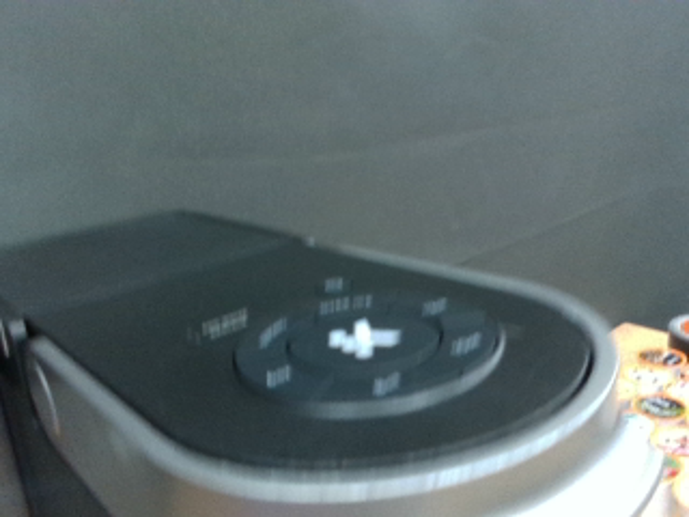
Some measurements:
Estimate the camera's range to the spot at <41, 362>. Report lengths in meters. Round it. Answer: 0.19
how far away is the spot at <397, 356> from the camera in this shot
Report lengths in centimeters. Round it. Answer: 16
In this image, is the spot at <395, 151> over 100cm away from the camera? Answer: no
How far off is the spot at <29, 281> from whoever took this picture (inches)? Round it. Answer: 10
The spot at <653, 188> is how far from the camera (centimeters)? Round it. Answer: 84
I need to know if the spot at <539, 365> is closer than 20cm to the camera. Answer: yes
